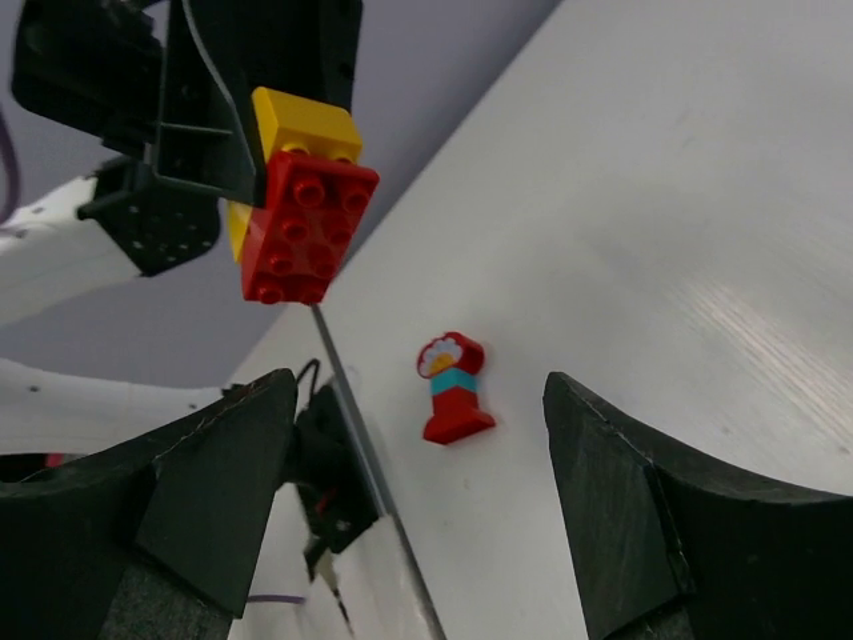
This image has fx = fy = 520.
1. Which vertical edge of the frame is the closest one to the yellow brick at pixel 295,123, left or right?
left
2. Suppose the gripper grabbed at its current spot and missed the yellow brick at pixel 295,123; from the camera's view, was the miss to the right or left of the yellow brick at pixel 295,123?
right
